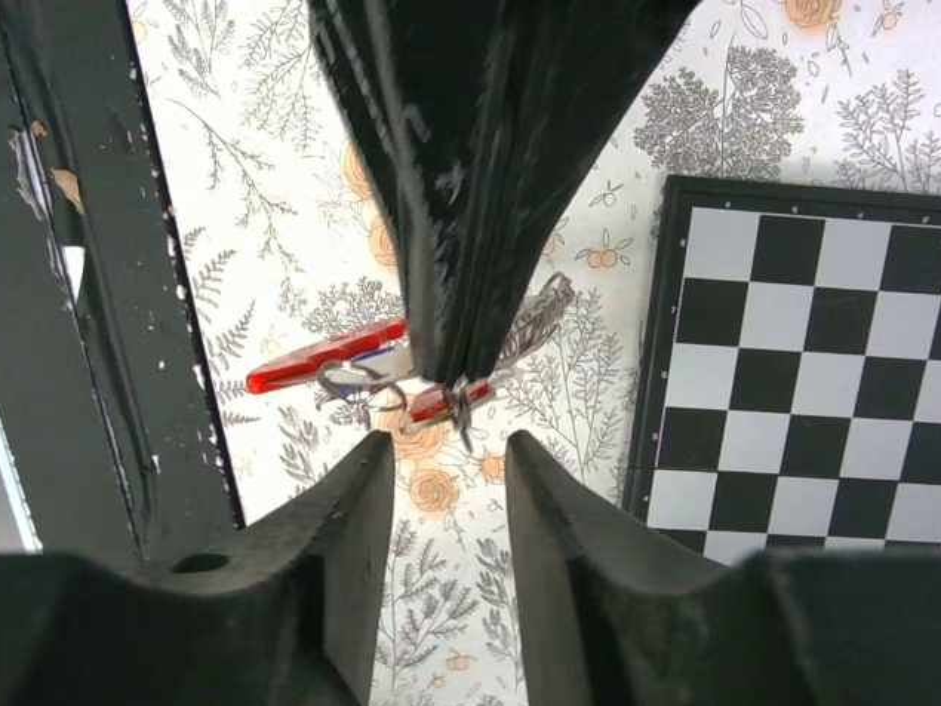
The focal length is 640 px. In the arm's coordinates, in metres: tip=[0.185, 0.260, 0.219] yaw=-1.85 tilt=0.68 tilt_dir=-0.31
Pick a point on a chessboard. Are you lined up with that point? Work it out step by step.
Chessboard: pixel (854, 421)
Going straight down, the gripper lands at: (445, 321)
Error right in the picture: about 0.227 m
Error up in the picture: about -0.057 m
Picture right, in the arm's axes = (cos(yaw), sin(yaw)) = (cos(-1.85), sin(-1.85)) = (-0.276, -0.961)
Picture up, in the arm's axes = (-sin(yaw), cos(yaw)) = (0.961, -0.276)
Move = error right * picture right + error up * picture up = 0.227 * (-0.276, -0.961) + (-0.057) * (0.961, -0.276) = (-0.117, -0.202) m
Target = tip + move = (0.185, 0.260) + (-0.117, -0.202) = (0.068, 0.058) m
Distance to move = sqrt((-0.117)^2 + (-0.202)^2) = 0.233 m
Lined up (within 0.02 m)? 0.233 >= 0.02, so no
